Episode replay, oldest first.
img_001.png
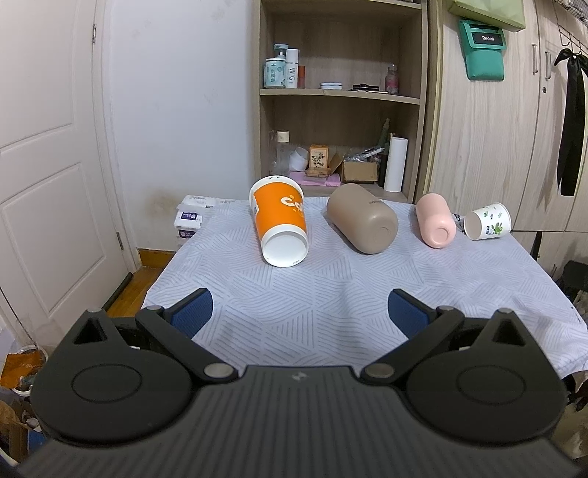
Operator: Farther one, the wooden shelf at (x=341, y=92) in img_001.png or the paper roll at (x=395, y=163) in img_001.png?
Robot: paper roll
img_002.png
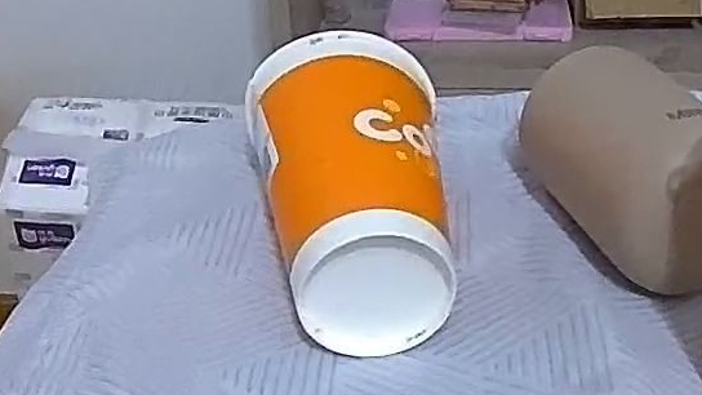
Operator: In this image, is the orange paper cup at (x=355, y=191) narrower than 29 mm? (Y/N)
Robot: N
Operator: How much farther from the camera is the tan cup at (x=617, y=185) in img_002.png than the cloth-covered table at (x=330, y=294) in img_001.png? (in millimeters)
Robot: 59
